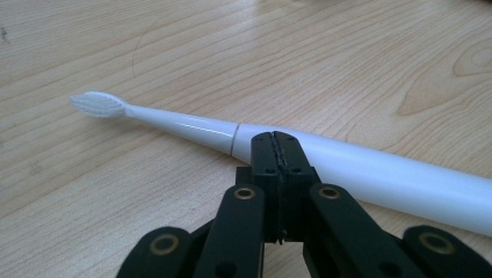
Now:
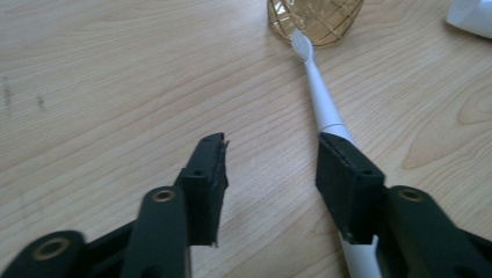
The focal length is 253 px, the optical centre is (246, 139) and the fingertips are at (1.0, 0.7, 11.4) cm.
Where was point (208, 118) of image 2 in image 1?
[195, 58]
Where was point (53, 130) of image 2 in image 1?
[19, 63]
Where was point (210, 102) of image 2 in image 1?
[198, 43]
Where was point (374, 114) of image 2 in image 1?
[370, 62]
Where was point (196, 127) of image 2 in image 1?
[182, 67]
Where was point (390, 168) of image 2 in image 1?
[385, 114]
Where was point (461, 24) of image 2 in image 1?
out of view
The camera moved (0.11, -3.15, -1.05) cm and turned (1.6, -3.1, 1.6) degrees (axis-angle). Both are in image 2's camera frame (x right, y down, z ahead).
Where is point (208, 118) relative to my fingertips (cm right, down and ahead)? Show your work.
Same point in image 1: (195, 58)
Lens distortion: small
Corrected for the turn = (195, 58) rotated by (-1.6, 3.1, -1.6) degrees = (207, 68)
Shift in y = 68 - 118 = -50 px
Pixels from centre = 68 - 139 = -71 px
Depth = (focal length * move down - pixels from centre * move ahead) / shift = (253 * (-3.15) - (-71) * (-1.05)) / (-50) = (-796.95 - 74.55) / (-50) = -871.5 / (-50) = 17.4 cm
Right of the camera = (x - centre x) * depth / focal length = (208 - 246) * 17.4 / 253 = -2.6 cm
Down from the camera = (y - centre y) * depth / focal length = (118 - 139) * 17.4 / 253 = -1.4 cm
Offset = (right, down, depth) - fingertips = (-2.6, -1.4, 17.4) - (1.0, 0.7, 11.4) = (-3.6, -2.1, 6.0) cm
Is that point where the fingertips would close? no
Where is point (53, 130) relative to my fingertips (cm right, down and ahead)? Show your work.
Same point in image 1: (19, 63)
Lens distortion: small
Corrected for the turn = (19, 63) rotated by (-1.6, 3.1, -1.6) degrees = (42, 80)
Shift in y = 80 - 130 = -50 px
Pixels from centre = 80 - 139 = -59 px
Depth = (focal length * move down - pixels from centre * move ahead) / shift = (253 * (-3.15) - (-59) * (-1.05)) / (-50) = (-796.95 - 61.95) / (-50) = -858.9 / (-50) = 17.2 cm
Right of the camera = (x - centre x) * depth / focal length = (53 - 246) * 17.2 / 253 = -13.1 cm
Down from the camera = (y - centre y) * depth / focal length = (130 - 139) * 17.2 / 253 = -0.6 cm
Offset = (right, down, depth) - fingertips = (-13.1, -0.6, 17.2) - (1.0, 0.7, 11.4) = (-14.1, -1.3, 5.8) cm
Is that point where the fingertips would close? no
